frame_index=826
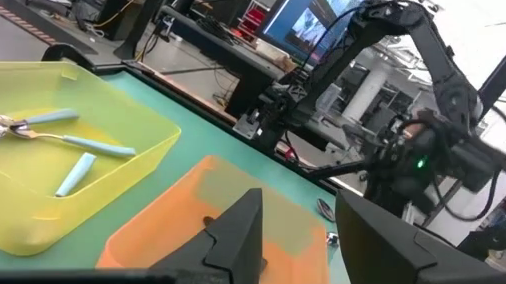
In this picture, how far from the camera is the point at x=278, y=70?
101.1 centimetres
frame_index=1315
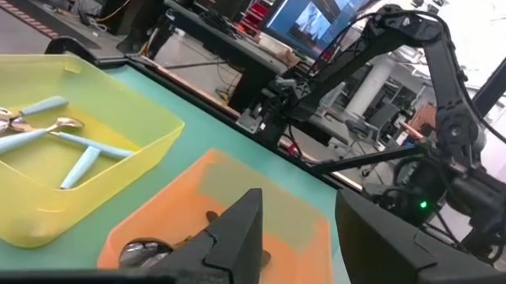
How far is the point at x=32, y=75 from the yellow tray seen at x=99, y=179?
22.9 centimetres
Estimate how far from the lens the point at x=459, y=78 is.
48.3 centimetres
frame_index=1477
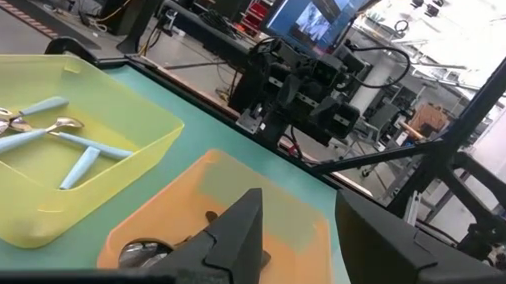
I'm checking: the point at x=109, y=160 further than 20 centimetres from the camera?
Yes
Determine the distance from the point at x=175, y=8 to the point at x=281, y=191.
88.6 centimetres
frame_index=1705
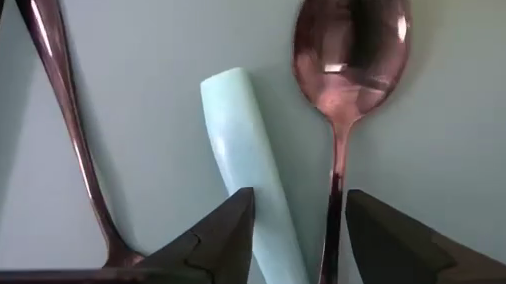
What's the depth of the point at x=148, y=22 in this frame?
12.9 centimetres
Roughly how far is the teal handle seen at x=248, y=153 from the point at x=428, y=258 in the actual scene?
6.5 centimetres
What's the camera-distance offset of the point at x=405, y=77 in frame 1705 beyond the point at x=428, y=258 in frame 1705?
5.4 centimetres
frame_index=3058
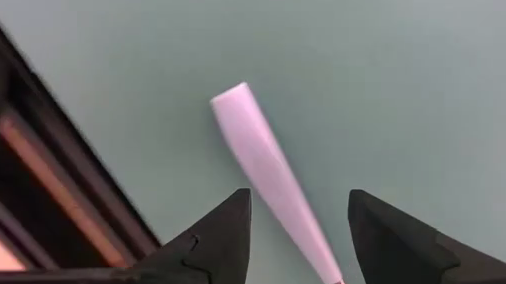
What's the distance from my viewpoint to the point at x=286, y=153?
16.1 centimetres
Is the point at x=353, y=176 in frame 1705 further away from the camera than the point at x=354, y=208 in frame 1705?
Yes
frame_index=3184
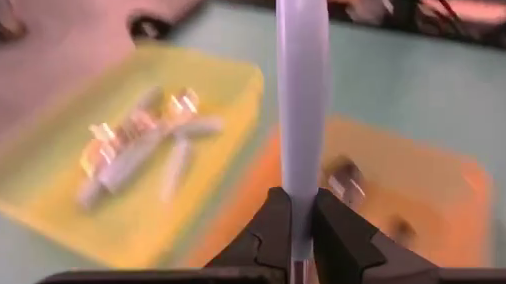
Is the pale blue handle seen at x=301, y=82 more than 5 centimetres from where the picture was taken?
Yes
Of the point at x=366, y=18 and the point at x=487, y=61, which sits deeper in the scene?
The point at x=366, y=18
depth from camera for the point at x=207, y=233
32.9 centimetres
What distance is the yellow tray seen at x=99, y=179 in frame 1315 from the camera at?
30.1 centimetres
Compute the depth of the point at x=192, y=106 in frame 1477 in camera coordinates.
79.7 centimetres
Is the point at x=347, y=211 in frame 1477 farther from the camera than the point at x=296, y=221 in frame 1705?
No
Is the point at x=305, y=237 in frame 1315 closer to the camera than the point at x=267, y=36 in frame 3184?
Yes
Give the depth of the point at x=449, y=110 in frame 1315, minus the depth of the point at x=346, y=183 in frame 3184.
15.5 centimetres
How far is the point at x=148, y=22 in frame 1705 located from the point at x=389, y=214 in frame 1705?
11.1 centimetres
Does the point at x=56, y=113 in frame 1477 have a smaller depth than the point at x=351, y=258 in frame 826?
No
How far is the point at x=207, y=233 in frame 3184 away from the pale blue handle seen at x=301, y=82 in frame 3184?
27.7 centimetres
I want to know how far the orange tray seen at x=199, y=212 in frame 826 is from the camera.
43.8 centimetres
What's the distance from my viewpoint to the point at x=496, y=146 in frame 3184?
37.9 centimetres
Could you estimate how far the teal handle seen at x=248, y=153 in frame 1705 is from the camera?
11.1 centimetres
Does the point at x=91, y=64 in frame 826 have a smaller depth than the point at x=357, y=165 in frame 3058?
No
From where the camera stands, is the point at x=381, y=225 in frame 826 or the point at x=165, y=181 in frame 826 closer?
The point at x=381, y=225 in frame 826
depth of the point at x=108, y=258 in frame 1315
22.4 centimetres
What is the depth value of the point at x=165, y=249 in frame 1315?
24.4 centimetres
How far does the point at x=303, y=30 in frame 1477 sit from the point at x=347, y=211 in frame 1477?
109.9 centimetres
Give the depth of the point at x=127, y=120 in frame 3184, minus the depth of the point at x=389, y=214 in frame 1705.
34.1 centimetres
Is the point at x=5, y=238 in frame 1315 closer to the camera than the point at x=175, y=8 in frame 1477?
Yes
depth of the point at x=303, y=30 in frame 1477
110.4 centimetres
